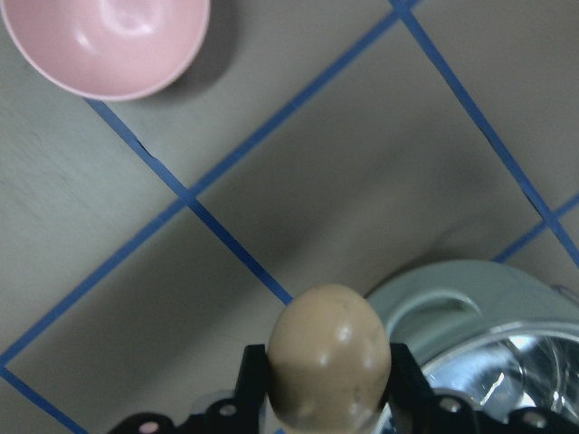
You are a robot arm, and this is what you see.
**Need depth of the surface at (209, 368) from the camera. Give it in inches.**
Roughly 16 in

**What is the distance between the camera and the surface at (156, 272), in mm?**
Roughly 375 mm

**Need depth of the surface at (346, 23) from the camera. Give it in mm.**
Roughly 342 mm

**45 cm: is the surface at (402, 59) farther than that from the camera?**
No

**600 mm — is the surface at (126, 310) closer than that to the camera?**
Yes

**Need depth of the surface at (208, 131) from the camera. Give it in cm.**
Roughly 35 cm

